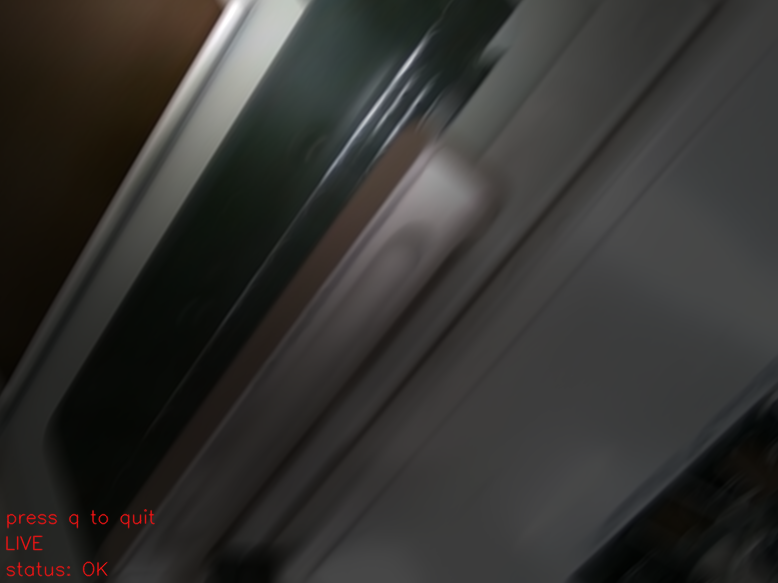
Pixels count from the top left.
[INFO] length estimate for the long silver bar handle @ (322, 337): 13.2 cm.
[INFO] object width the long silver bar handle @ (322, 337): 2.6 cm.
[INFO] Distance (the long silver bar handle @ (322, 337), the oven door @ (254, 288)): 12.3 cm.
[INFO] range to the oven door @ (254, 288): 26.3 cm.
